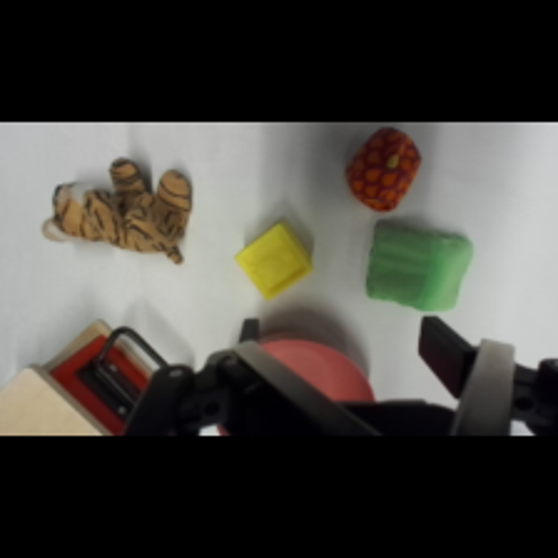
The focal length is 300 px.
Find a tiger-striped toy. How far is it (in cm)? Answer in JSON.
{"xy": [125, 217], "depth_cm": 25.5}
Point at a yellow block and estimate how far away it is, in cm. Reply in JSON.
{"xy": [277, 257], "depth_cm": 29.0}
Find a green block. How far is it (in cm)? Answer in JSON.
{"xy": [422, 270], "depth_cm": 28.7}
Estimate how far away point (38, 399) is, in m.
0.283
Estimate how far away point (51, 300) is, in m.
0.373
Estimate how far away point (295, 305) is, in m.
0.351
